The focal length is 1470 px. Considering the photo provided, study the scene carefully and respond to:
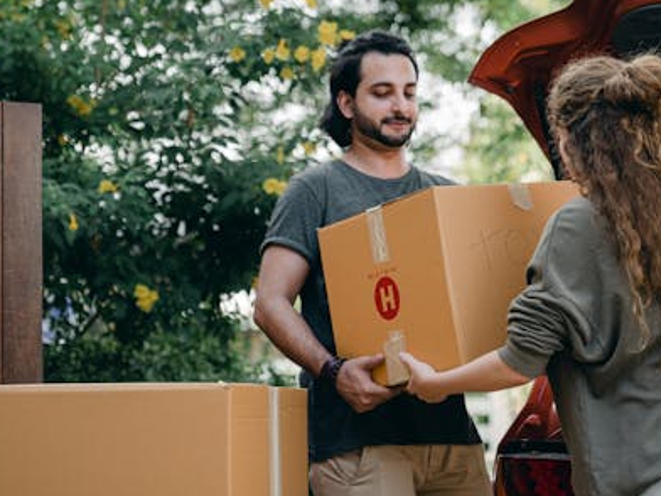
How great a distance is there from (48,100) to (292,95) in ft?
5.19

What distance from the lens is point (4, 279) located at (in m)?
3.68

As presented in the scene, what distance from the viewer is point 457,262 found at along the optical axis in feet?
9.84

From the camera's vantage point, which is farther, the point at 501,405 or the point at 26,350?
the point at 501,405

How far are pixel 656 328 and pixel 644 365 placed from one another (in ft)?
0.24

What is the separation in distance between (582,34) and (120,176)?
10.2 feet

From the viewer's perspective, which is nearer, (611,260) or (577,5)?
(611,260)

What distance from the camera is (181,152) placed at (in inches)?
245

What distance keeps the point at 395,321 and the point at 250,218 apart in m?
3.13

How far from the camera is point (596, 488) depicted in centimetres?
264

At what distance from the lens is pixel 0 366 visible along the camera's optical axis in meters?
3.66

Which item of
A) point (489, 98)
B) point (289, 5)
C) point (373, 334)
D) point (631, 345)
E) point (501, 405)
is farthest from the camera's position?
point (501, 405)

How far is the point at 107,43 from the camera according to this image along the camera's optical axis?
642 centimetres

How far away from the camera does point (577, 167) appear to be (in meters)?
2.73

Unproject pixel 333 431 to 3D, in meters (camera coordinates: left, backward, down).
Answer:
(-0.01, -3.39, 0.42)

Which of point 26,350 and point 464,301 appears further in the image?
point 26,350

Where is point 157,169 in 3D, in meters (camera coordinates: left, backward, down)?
(0.74, -6.26, -0.33)

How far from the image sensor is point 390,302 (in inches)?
124

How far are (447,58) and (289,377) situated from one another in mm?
3721

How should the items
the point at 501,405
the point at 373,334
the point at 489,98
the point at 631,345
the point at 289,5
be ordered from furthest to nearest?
the point at 501,405 > the point at 489,98 > the point at 289,5 > the point at 373,334 > the point at 631,345

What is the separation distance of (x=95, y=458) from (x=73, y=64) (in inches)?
141

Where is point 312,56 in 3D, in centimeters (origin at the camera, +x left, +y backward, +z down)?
(8, -630, -82)

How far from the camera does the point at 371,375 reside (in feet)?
10.6
